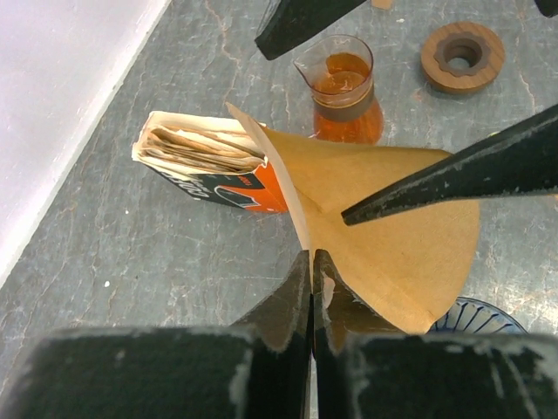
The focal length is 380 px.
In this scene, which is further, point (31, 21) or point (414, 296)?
point (31, 21)

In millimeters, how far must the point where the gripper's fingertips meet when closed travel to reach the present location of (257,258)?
326

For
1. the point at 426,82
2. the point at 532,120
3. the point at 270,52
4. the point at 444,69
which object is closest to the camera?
the point at 532,120

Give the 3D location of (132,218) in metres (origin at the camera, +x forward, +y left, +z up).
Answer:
(0.535, 0.197, -0.013)

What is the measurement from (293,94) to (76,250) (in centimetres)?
36.7

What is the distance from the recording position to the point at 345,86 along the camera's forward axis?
1.301 feet

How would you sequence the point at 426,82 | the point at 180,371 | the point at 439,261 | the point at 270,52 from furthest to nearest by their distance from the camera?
the point at 426,82 > the point at 439,261 > the point at 270,52 > the point at 180,371

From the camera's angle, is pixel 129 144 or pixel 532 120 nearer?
pixel 532 120

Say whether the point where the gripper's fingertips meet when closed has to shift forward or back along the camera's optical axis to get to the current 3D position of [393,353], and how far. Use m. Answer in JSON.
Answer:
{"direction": "back", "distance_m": 0.117}

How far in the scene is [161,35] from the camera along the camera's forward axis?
62.2 cm

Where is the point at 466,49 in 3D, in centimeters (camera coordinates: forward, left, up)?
(45.8, -24.0, 20.5)

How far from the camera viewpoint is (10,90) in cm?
51.2

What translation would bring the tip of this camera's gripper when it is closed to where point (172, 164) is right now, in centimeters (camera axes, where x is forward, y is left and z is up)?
(23.6, 11.8, 6.3)

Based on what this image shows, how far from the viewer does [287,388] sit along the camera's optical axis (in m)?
0.051

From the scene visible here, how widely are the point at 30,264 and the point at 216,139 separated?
0.355 meters

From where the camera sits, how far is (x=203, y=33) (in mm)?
601

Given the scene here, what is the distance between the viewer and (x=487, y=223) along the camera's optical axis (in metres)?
0.408

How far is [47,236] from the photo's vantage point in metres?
0.564

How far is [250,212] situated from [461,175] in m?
0.419

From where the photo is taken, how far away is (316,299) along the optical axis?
0.310 ft

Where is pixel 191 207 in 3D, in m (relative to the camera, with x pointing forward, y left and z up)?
(0.516, 0.115, 0.003)

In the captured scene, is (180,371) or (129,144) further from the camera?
(129,144)

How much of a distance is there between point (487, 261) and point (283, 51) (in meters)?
0.372

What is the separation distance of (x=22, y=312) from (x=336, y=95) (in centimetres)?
50.0

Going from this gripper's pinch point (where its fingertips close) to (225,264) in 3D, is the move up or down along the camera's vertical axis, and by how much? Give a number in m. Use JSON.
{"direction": "down", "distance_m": 0.050}

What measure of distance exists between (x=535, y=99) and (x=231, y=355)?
53.2 cm

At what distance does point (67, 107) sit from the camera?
58.3 cm
